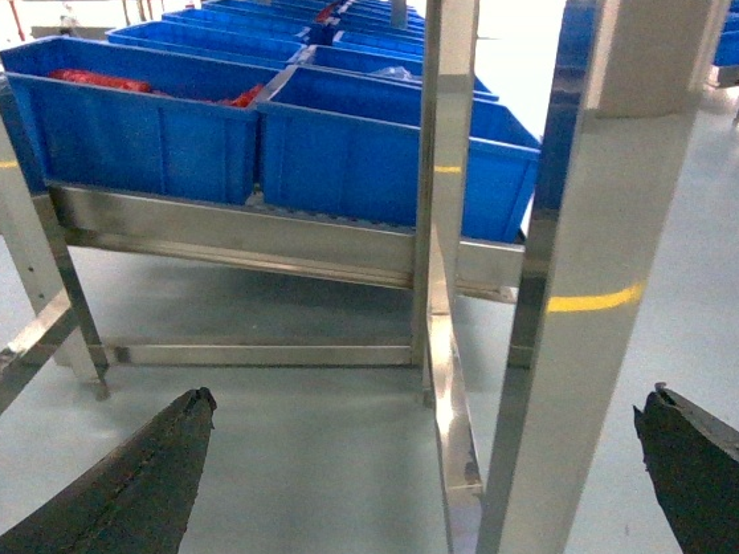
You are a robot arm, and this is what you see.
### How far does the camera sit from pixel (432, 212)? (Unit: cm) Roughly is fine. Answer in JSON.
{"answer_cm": 73}

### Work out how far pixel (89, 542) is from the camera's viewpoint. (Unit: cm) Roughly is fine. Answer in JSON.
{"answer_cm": 7}

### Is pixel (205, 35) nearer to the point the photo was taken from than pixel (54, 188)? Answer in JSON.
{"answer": false}

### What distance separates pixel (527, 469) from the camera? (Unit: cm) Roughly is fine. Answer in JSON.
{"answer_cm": 25}

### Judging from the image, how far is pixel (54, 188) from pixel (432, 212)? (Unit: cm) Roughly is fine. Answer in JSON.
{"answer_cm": 61}

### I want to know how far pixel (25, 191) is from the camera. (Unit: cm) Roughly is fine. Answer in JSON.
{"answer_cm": 72}

